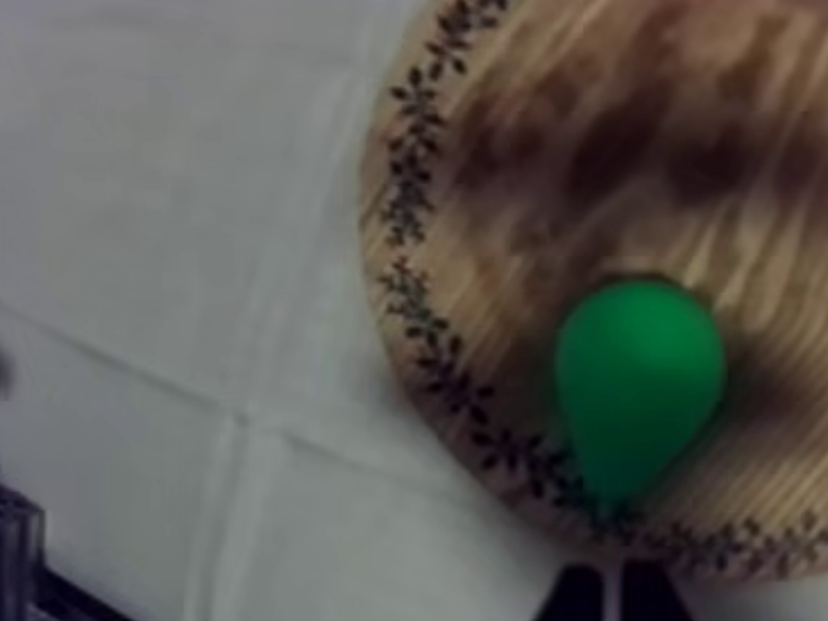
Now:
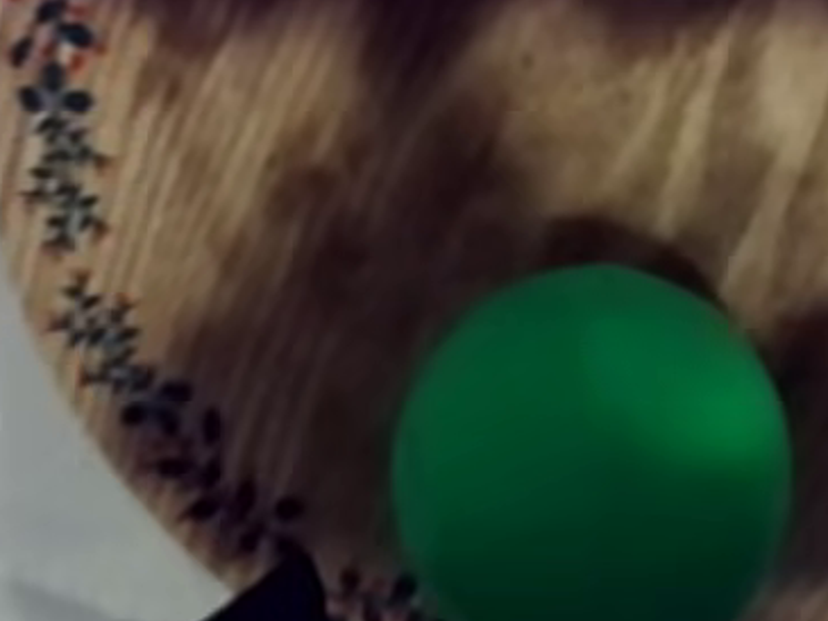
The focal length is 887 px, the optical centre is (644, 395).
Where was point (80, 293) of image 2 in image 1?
[400, 266]
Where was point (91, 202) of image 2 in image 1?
[419, 225]
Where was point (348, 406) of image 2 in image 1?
[528, 345]
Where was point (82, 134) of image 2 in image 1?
[422, 192]
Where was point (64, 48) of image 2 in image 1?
[421, 149]
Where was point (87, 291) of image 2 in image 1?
[405, 266]
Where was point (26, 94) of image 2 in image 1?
[395, 165]
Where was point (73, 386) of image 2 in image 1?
[382, 312]
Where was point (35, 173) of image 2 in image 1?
[390, 204]
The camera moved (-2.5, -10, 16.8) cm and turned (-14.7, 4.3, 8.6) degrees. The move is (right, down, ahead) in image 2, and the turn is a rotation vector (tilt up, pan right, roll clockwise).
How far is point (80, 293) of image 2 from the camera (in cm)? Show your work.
Same point in image 1: (400, 266)
Lens distortion: too large to triangulate
Estimated depth: about 15.1 cm
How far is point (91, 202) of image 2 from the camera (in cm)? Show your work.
Same point in image 1: (419, 225)
Lens distortion: too large to triangulate
Estimated depth: about 14.6 cm
